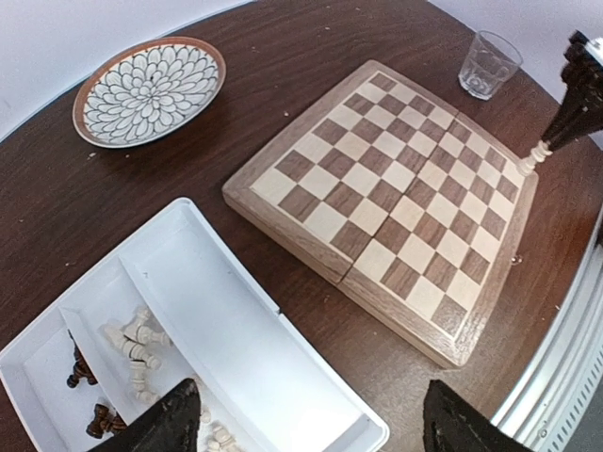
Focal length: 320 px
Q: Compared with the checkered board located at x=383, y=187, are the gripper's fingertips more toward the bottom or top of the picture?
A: bottom
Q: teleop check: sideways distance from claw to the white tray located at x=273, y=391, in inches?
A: left 1.3 in
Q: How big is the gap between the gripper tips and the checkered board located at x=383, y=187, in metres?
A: approx. 0.252 m
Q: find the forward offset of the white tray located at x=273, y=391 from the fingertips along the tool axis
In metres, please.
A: approx. 0.110 m
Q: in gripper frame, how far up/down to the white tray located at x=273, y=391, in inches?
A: down 5.5 in
